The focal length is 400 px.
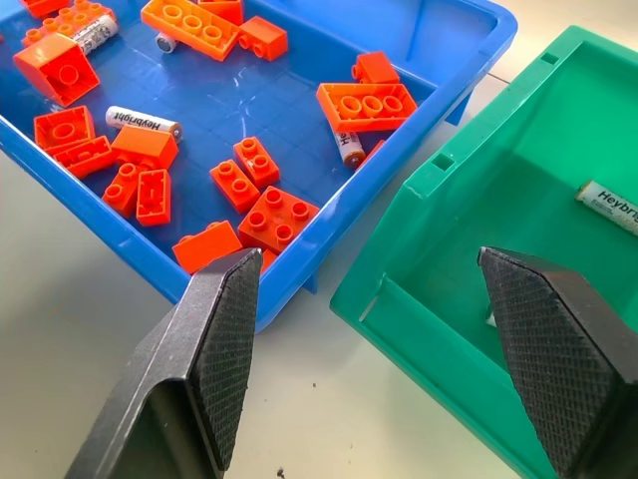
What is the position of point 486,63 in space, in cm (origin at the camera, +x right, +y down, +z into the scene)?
(9.2, -9.4, 20.8)

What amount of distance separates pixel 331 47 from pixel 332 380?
0.238 metres

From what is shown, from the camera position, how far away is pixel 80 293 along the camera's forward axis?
197mm

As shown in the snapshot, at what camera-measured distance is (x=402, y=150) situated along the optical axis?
0.580 ft

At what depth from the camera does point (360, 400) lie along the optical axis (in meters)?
0.176

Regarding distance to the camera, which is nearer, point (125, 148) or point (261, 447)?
point (261, 447)

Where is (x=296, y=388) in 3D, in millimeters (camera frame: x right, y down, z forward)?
(-8, 68, 179)

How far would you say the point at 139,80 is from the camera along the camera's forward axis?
275 millimetres

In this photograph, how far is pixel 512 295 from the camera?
86 mm

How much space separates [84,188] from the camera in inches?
6.28

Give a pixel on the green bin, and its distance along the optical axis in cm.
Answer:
(449, 248), 21.9 cm

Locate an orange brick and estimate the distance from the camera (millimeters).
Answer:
[368, 106], 246 millimeters

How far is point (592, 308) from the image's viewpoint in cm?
6.6

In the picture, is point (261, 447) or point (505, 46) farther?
point (505, 46)

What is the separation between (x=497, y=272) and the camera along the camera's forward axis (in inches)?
3.73

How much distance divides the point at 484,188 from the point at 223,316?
0.679 ft

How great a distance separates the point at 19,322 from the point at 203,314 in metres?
0.182

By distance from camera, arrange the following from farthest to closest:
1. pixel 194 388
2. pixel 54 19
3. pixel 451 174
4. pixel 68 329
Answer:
pixel 54 19, pixel 68 329, pixel 451 174, pixel 194 388

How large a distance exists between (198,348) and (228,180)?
0.171 meters
